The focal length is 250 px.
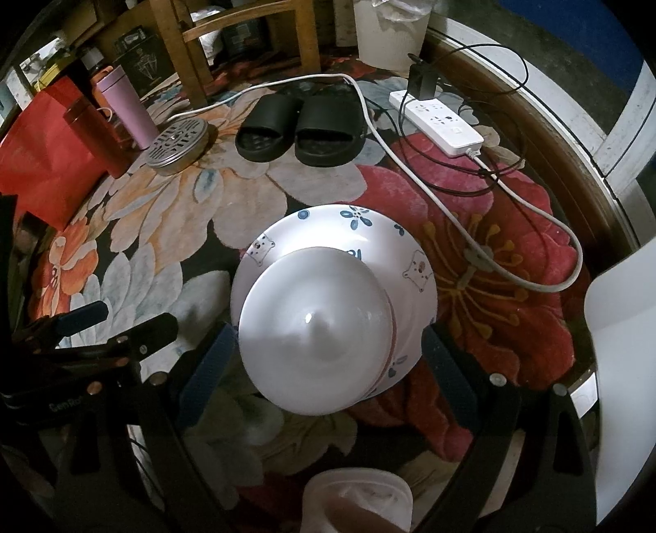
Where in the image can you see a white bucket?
(388,32)

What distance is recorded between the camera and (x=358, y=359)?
0.14m

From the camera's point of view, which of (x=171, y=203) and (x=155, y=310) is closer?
(x=155, y=310)

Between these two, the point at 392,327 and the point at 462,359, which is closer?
the point at 462,359

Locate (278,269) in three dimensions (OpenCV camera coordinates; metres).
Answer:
(-0.032, 0.006, 0.176)

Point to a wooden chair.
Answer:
[240, 15]

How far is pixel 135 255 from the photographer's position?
1.040 feet

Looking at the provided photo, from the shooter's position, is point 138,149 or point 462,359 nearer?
point 462,359

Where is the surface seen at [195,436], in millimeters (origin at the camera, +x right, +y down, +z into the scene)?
(-148, 201, 211)

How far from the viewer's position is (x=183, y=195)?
352 mm

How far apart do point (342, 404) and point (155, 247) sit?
0.34m

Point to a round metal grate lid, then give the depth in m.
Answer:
(178,146), 0.358 m

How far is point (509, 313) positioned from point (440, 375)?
226 mm

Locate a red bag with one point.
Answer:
(44, 160)

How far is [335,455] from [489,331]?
0.21 m

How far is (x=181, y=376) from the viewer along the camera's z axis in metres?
0.07

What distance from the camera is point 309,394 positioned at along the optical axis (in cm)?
14.1

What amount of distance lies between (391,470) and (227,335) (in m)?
0.22

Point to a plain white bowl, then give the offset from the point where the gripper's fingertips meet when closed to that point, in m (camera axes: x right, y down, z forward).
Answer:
(315, 328), offset (-0.006, 0.009, 0.038)

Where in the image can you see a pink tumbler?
(124, 107)

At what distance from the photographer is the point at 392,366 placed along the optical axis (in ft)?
0.63

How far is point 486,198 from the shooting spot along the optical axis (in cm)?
30.5

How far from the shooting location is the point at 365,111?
0.35 meters
